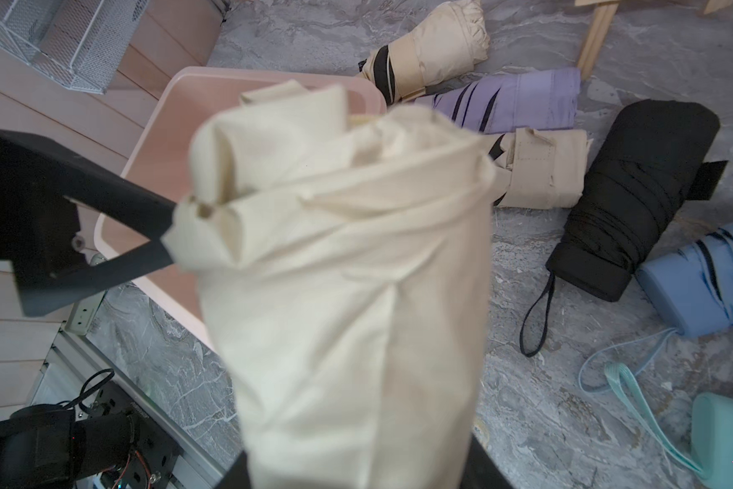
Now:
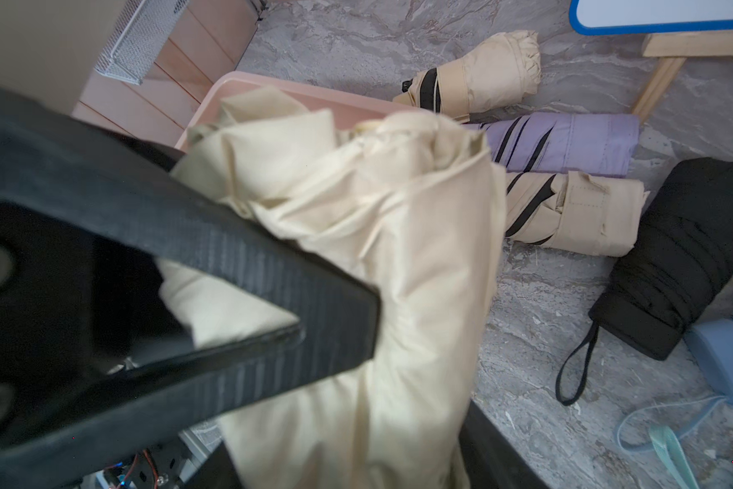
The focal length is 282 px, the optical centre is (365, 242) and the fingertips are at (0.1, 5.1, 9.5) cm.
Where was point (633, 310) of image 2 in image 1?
[584, 255]
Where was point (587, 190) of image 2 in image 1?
[534, 144]
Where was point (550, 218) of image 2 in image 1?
[502, 177]
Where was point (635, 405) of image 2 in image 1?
[595, 348]
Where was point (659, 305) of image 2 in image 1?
[608, 248]
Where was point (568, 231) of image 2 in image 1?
[520, 186]
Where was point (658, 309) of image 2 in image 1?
[607, 251]
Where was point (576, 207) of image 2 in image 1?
[524, 163]
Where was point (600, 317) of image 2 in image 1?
[555, 267]
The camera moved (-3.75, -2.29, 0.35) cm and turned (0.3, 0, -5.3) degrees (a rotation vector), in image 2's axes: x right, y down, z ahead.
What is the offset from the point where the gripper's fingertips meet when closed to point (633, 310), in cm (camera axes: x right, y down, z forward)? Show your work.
In image 1: (584, 255)
Lens distortion: small
With the camera's turn undone = (584, 255) rotated by (-0.3, 0, 5.3) degrees = (582, 277)
Disparity in x = 582 - 633 = -51 px
Pixels from centre = 582 - 365 = 217 px
Depth = (focal length * move right - pixels from centre * move ahead) / disparity = (282 * (-3.75) - 217 * 0.35) / (-51) = (-1057.5 - 75.95) / (-51) = -1133.45 / (-51) = 22.2 cm
Right of the camera ≈ 21.2 cm
Down from the camera ≈ 5.0 cm
Offset = (right, down, depth) - fingertips = (21.2, 5.0, 22.2) - (0.1, 5.1, 9.5) = (21.1, -0.1, 12.7) cm
Between the fingers? no
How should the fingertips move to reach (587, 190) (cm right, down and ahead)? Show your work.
In image 1: (534, 144)
Lens distortion: small
With the camera's turn undone = (534, 144) rotated by (-0.3, 0, 5.3) degrees = (542, 162)
Disparity in x = 542 - 587 = -45 px
Pixels from centre = 542 - 365 = 177 px
Depth = (focal length * move right - pixels from centre * move ahead) / disparity = (282 * (-3.75) - 177 * 0.35) / (-45) = (-1057.5 - 61.95) / (-45) = -1119.45 / (-45) = 24.9 cm
Right of the camera ≈ 19.7 cm
Down from the camera ≈ -4.3 cm
Offset = (right, down, depth) - fingertips = (19.7, -4.3, 24.9) - (0.1, 5.1, 9.5) = (19.6, -9.4, 15.4) cm
Between the fingers? no
